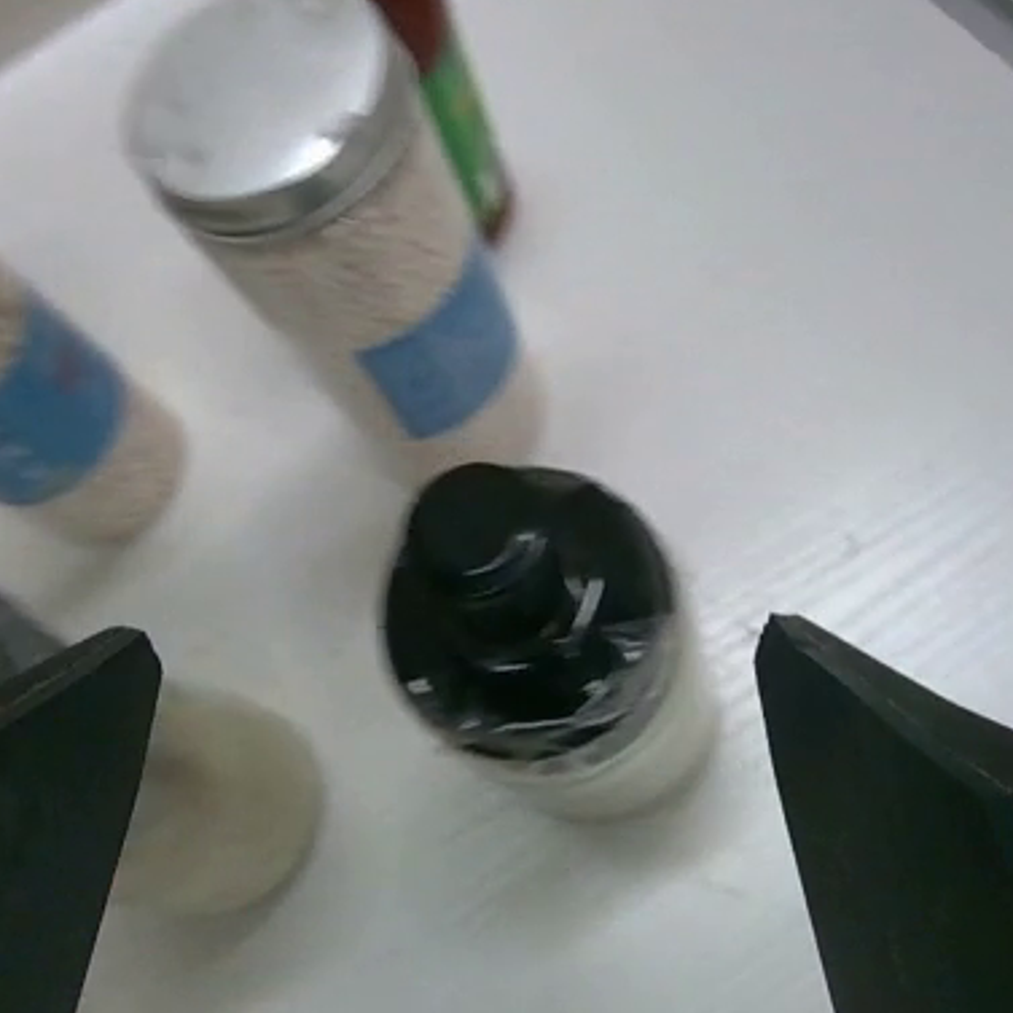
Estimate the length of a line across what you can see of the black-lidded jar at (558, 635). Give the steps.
Real span: about 5.5 cm
Edges: (399, 686), (678, 598)
Span in pixels = sqrt((678 - 399)^2 + (686 - 598)^2) = 293 px
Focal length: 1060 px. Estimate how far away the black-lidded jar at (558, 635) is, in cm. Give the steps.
Distance = focal length * real span / span in pixels = 1060 * 5.5 / 293 = 19.9 cm
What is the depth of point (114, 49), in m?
0.451
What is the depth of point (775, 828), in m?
0.275
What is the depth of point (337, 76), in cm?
20.9
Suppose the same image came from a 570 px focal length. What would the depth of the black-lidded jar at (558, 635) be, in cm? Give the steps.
Distance = focal length * real span / span in pixels = 570 * 5.5 / 293 = 10.7 cm
